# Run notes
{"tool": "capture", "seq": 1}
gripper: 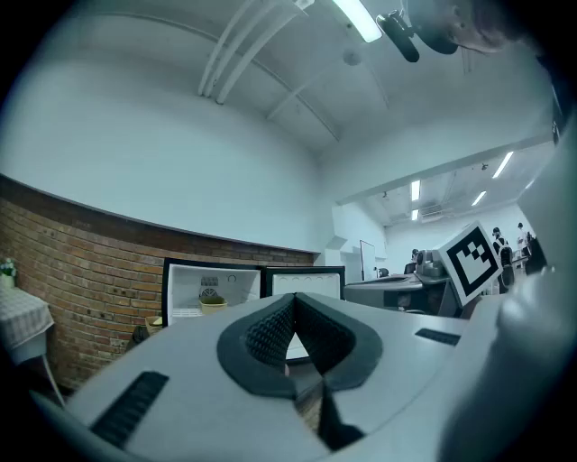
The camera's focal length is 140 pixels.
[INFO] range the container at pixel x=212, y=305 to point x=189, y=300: 7 inches
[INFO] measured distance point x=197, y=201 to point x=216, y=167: 14 inches
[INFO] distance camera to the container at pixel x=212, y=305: 19 inches
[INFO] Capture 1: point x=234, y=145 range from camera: 44 inches
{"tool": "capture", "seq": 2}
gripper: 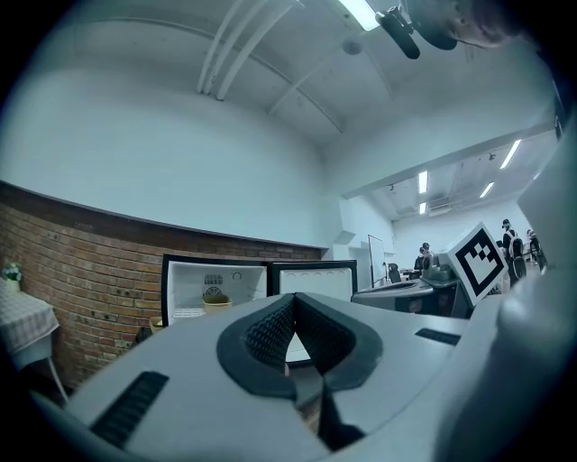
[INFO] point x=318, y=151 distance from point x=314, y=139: 8 inches
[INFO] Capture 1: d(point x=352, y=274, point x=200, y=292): 98 inches
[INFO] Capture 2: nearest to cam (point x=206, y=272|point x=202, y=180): point x=206, y=272
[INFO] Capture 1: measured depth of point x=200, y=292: 23 inches
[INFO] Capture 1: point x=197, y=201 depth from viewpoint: 33 inches
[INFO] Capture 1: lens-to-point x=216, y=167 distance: 39 inches
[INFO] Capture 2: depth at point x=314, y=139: 78 inches
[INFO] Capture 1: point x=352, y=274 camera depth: 94 inches
